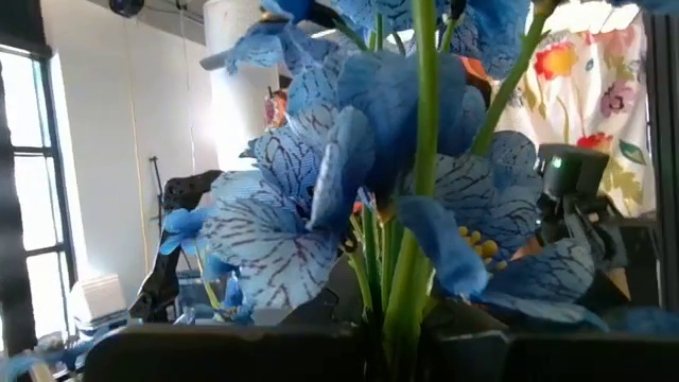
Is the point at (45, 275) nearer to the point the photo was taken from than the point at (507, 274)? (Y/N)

N

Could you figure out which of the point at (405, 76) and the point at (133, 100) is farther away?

The point at (133, 100)

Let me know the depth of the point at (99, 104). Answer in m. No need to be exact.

2.9 m

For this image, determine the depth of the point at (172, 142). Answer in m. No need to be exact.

3.3 m

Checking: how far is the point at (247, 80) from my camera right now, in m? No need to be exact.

3.1 m

